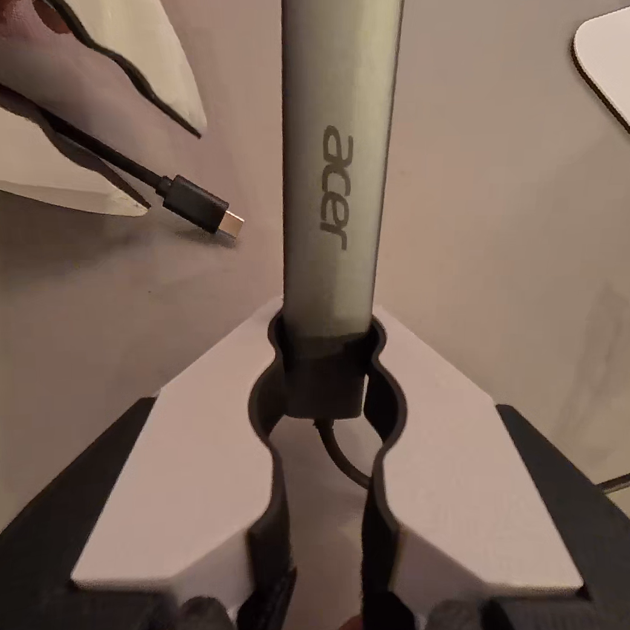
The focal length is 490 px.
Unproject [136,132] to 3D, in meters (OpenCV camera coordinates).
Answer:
(-0.070, -0.070, 0.199)

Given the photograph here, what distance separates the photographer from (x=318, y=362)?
0.389ft

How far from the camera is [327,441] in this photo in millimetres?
137

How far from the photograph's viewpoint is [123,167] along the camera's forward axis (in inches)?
7.03

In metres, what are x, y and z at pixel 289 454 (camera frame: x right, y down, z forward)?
(-0.008, 0.048, 0.160)

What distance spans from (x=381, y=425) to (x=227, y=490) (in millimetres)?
42

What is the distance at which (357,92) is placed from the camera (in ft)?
0.306

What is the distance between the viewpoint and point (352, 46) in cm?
9.0

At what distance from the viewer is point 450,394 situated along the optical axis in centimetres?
9.4

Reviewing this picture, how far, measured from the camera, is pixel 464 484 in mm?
75

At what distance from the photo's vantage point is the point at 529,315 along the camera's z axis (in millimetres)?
201

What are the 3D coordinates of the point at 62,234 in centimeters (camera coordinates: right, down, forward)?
(-8.9, -2.7, 17.6)

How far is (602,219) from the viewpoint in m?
0.230
